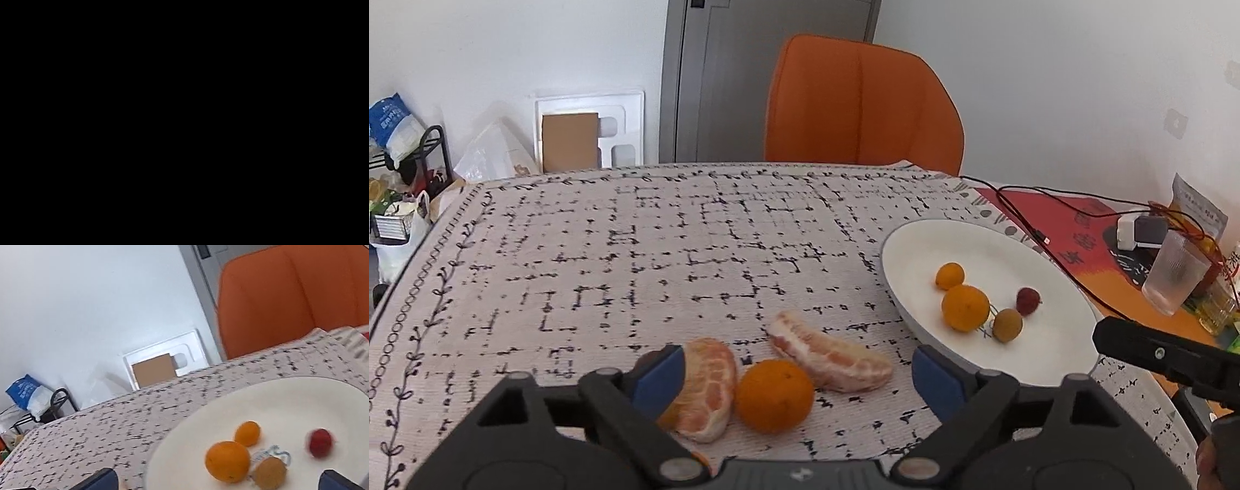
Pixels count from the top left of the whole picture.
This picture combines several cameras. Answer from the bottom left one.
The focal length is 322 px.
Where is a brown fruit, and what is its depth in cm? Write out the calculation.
Pixel: (270, 473)
Edge pixels: (257, 485), (284, 462)
Apparent size = √((284 − 257)² + (485 − 462)²) = 35 px
True size ≈ 2.8 cm
Depth = focal length × true size ÷ apparent size = 322 × 2.8 ÷ 35 = 25.8 cm
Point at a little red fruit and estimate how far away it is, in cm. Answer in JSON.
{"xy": [320, 442], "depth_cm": 25.2}
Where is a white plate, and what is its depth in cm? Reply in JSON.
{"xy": [358, 404], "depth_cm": 26.2}
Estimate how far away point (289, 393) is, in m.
0.33
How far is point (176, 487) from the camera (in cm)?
27.2
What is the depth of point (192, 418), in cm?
34.2
